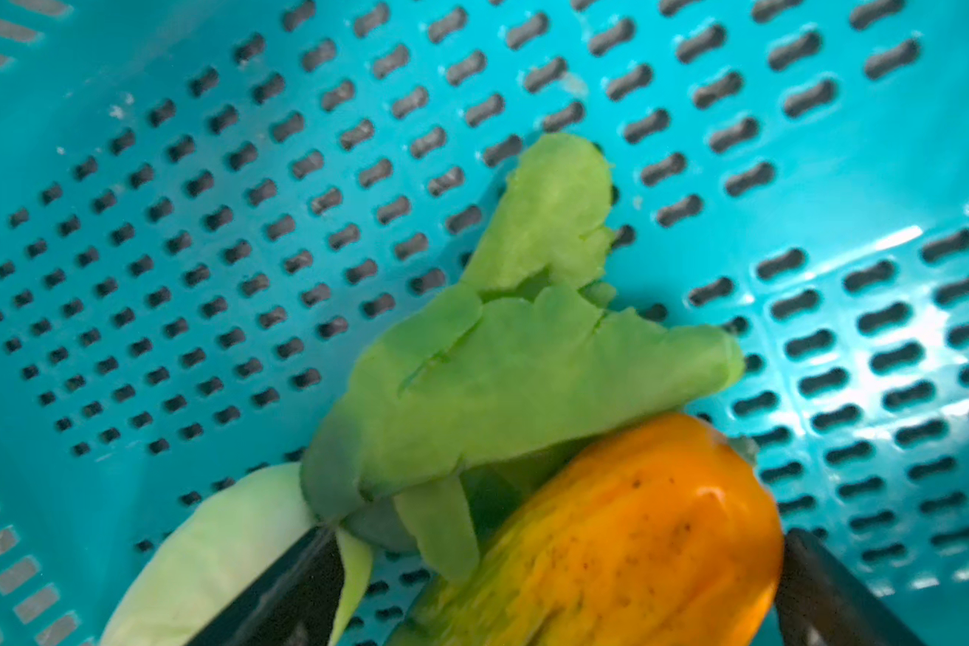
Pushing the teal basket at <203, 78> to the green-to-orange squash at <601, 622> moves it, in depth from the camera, closer
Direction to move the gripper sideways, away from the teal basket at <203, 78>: right.
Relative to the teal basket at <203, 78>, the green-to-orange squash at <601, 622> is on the right in the image.
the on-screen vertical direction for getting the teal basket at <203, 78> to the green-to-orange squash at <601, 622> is down
